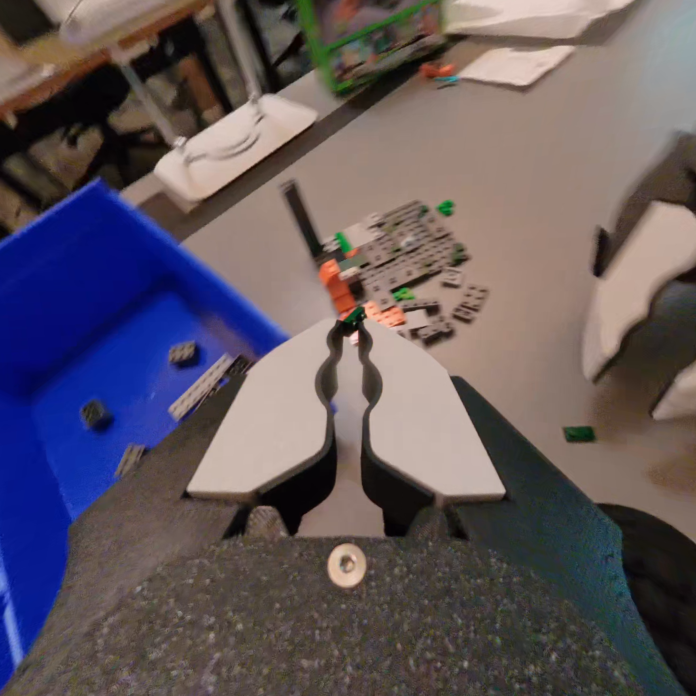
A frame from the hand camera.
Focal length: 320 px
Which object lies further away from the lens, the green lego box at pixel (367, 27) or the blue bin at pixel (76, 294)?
the green lego box
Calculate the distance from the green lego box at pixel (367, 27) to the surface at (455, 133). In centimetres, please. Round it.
22cm
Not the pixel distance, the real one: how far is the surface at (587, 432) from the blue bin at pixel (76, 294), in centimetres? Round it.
45cm
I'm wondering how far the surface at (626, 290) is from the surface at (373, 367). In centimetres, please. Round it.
15cm
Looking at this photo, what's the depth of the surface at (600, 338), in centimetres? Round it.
17cm
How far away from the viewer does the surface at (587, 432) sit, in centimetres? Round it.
20cm
